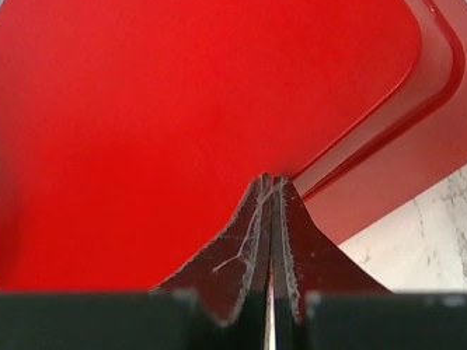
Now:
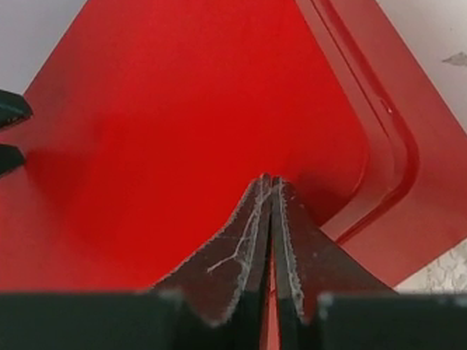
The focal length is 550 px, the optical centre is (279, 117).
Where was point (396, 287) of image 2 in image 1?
[414, 198]
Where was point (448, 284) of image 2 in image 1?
out of view
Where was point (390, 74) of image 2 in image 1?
out of view
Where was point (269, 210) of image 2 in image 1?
on the gripper
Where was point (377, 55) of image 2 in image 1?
out of view
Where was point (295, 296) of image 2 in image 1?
on the gripper
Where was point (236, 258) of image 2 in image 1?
on the gripper
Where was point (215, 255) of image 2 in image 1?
on the gripper
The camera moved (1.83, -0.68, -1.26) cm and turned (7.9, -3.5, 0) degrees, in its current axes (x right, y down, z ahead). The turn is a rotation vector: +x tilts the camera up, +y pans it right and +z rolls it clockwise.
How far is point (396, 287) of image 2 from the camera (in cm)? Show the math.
In image 1: (414, 198)
Lens distortion: small
Corrected for the turn = (414, 198) rotated by (-7.9, 3.5, 0) degrees = (455, 280)
Disparity in x = 455 - 396 = 59 px
Pixels from centre = 455 - 279 = 176 px
Depth = (focal length · move right - pixels from centre · move ahead) / disparity = (550 · 1.83 - 176 · (-1.26)) / 59 = (1006.5 - (-221.76)) / 59 = 1228.26 / 59 = 20.8 cm
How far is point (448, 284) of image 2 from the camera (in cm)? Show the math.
In image 1: out of view, so can't triangulate
Depth by eye ≈ 19.6 cm
